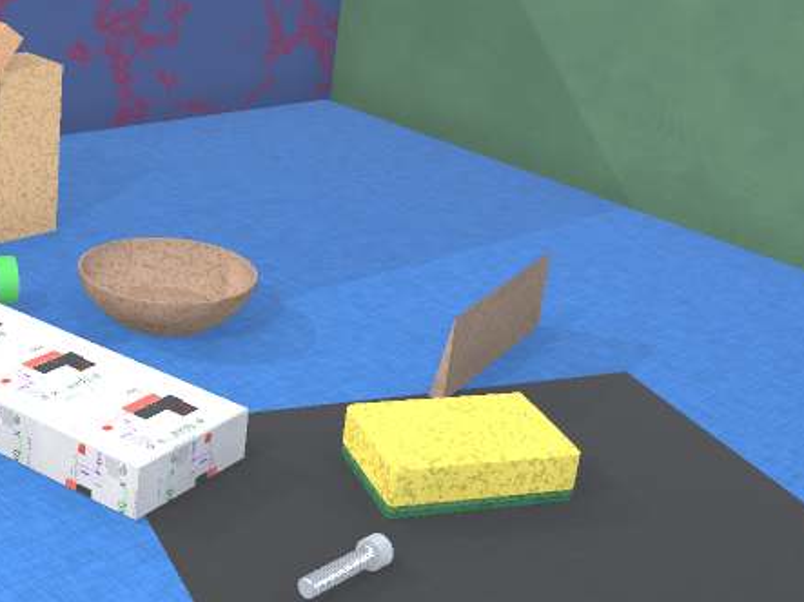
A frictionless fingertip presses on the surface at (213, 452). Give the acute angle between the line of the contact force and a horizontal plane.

about 0 deg

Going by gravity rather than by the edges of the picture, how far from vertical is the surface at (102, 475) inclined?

about 0 deg

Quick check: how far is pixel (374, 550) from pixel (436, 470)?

about 6.4 centimetres

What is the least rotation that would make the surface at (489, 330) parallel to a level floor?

about 90 deg

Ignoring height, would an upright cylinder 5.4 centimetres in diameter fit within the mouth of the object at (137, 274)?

yes

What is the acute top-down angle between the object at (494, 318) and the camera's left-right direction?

about 63 deg

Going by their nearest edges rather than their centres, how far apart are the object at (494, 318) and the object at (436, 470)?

about 4.9 centimetres

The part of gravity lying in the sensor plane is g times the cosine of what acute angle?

about 22 deg

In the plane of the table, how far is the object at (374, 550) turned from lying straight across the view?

about 50 deg

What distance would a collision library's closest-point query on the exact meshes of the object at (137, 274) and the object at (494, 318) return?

about 13.2 centimetres

